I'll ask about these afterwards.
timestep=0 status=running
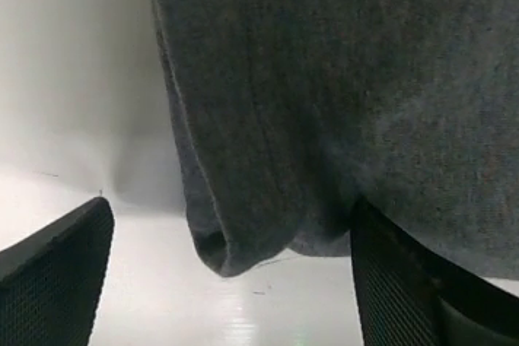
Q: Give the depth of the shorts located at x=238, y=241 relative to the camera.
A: 13.7 cm
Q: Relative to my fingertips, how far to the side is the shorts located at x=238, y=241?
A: right: 0.3 cm
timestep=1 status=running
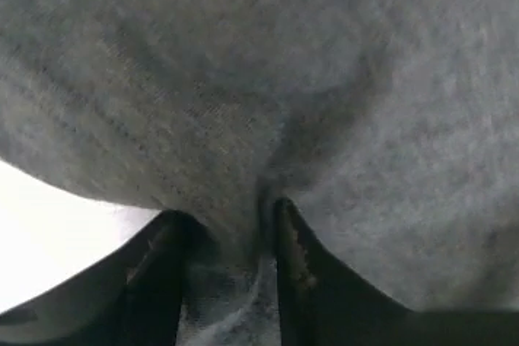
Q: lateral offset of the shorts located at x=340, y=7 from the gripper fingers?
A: right: 2.5 cm
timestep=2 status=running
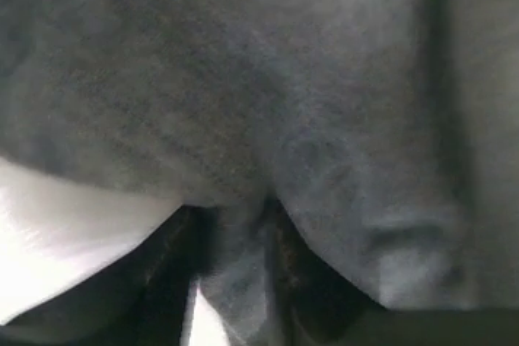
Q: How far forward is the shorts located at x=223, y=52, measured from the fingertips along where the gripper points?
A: 1.5 cm
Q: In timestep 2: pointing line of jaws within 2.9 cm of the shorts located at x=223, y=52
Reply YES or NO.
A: NO
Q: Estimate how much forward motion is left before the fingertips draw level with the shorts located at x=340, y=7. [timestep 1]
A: 1.8 cm
